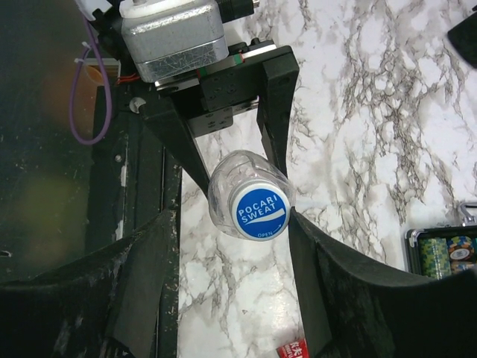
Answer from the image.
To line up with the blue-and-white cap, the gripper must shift right.
